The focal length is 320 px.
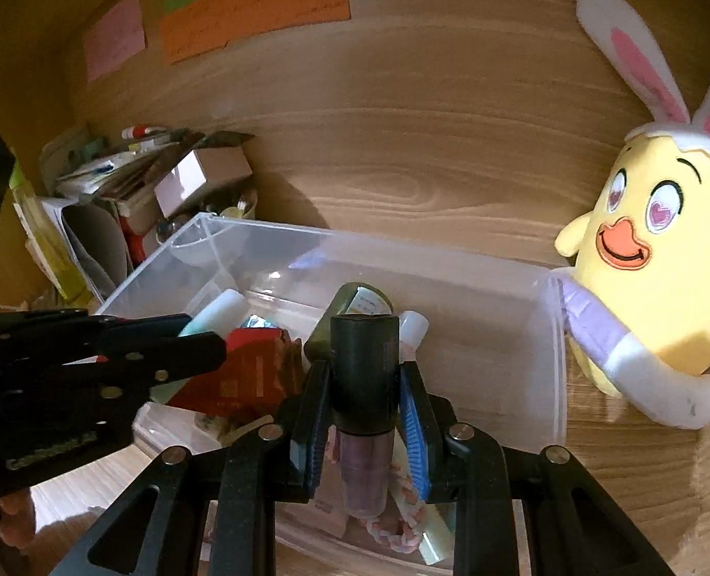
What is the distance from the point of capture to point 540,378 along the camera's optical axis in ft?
0.427

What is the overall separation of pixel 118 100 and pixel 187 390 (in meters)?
0.395

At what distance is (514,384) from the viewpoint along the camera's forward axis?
0.181 meters

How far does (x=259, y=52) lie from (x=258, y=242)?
0.175 meters

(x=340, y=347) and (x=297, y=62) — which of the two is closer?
(x=340, y=347)

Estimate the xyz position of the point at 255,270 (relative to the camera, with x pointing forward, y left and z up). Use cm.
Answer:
(24.9, 8.0, 1.4)

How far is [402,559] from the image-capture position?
0.379 ft

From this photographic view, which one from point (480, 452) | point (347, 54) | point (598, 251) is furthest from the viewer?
point (347, 54)

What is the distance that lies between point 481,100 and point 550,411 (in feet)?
0.698

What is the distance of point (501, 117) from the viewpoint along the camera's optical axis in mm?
199

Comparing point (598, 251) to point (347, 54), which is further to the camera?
point (347, 54)

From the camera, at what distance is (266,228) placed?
211mm

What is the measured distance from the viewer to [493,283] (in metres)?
0.174

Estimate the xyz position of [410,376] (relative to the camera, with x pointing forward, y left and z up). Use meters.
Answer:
(0.107, -0.019, -0.031)

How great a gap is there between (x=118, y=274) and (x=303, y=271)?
0.220 metres

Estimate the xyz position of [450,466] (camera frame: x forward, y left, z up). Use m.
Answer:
(0.069, -0.024, -0.045)

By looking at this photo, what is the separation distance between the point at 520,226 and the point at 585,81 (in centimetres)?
14.2

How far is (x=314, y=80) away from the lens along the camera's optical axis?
226 millimetres

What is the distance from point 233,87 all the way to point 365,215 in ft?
0.605

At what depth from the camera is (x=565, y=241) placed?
0.735ft

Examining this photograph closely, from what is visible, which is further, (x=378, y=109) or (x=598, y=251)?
(x=378, y=109)

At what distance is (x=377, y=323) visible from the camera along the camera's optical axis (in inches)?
4.29

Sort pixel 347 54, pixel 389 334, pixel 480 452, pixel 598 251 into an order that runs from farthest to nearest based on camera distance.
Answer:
pixel 347 54 → pixel 598 251 → pixel 389 334 → pixel 480 452
